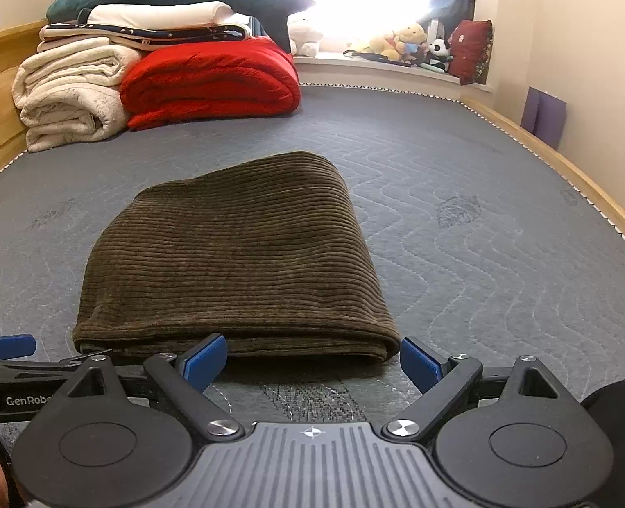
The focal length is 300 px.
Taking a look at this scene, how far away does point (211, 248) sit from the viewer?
31.5 centimetres

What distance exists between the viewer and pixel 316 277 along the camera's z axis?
282 millimetres

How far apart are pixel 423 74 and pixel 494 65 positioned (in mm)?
510

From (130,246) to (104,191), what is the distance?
369 millimetres

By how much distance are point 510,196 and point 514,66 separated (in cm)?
150.3

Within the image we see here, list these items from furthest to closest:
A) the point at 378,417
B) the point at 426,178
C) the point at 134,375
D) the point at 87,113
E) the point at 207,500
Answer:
the point at 87,113 > the point at 426,178 > the point at 378,417 > the point at 134,375 > the point at 207,500

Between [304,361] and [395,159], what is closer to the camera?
[304,361]

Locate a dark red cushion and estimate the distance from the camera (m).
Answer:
[472,49], 1.306 m

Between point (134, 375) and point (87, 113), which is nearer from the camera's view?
point (134, 375)

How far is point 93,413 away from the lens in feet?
0.174

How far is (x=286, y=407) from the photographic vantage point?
0.244 metres

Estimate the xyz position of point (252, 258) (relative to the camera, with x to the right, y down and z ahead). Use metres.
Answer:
(-0.060, 0.004, 0.307)

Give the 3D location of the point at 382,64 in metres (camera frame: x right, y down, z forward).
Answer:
(0.359, -0.998, 1.373)

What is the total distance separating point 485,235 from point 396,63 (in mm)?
1416

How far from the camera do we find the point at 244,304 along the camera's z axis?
259 mm

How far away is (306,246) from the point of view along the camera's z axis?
0.316 metres

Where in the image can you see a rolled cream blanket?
[66,99]

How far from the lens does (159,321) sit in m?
0.245

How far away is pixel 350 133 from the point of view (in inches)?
32.13

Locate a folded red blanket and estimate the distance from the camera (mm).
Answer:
[210,82], 834 mm
